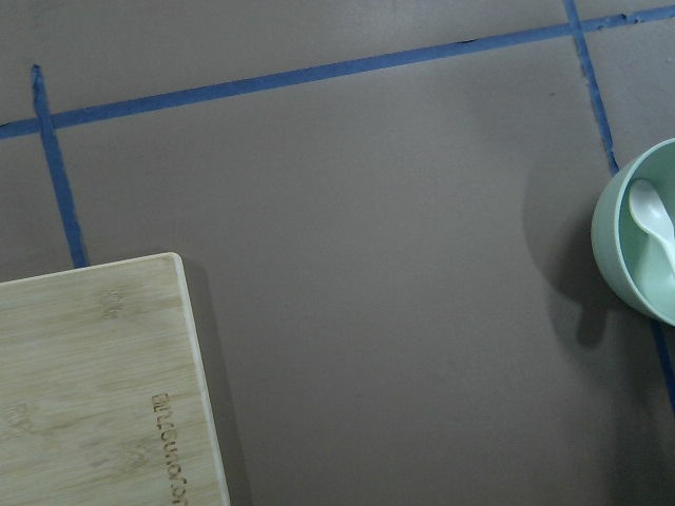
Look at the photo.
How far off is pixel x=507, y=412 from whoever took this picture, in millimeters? 359 mm
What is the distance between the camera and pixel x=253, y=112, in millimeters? 342 mm
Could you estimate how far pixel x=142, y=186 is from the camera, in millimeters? 328 mm
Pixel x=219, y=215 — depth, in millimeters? 335 mm
